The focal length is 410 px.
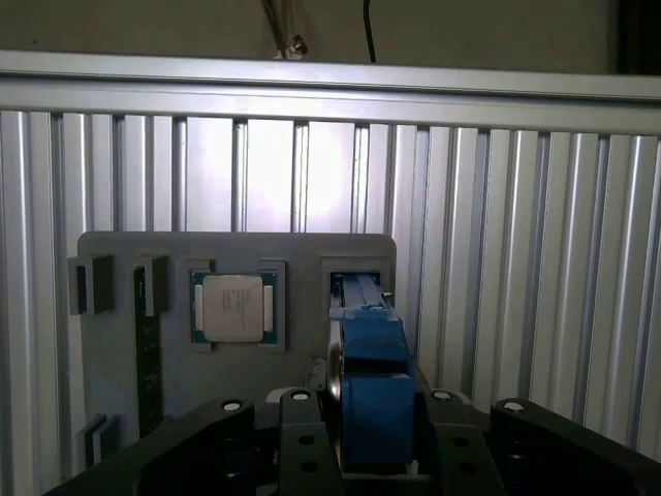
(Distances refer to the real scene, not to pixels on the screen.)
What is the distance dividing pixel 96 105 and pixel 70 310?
0.131 meters

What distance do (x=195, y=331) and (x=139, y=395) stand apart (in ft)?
0.163

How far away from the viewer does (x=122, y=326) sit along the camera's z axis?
266 millimetres

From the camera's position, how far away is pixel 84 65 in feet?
0.846

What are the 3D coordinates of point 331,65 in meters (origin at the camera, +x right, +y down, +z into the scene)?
(0.000, -0.119, 0.259)

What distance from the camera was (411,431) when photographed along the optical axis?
117 millimetres

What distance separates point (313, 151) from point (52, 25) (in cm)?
106.8

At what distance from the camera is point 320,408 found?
108 millimetres

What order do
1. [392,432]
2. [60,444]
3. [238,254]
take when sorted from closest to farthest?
[392,432] < [238,254] < [60,444]

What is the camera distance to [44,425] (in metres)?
0.280

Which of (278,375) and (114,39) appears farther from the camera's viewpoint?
(114,39)

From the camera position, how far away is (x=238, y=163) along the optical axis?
26.6 centimetres

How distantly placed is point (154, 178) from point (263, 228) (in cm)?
7.9

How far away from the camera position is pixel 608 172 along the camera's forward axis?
10.57 inches

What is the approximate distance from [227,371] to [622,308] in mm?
270

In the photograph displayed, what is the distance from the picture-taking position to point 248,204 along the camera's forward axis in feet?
0.875

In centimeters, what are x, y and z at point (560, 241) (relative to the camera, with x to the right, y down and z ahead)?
(15.3, -0.8, 27.1)

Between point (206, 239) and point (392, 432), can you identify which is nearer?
point (392, 432)

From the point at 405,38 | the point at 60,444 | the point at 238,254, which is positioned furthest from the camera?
the point at 405,38

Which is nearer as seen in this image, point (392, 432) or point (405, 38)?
point (392, 432)

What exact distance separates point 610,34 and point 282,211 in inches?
40.80

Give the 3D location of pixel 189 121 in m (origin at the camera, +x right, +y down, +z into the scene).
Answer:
(-0.091, -0.085, 0.262)

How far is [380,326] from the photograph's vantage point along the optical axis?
0.135m
